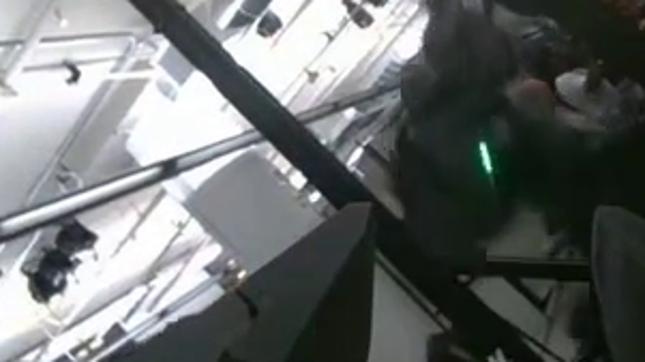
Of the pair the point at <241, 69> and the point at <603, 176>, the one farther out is the point at <241, 69>.
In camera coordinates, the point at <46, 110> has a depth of 3.99 m.
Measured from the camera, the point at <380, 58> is 4.39 m away.
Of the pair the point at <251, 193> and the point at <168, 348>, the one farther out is the point at <251, 193>.
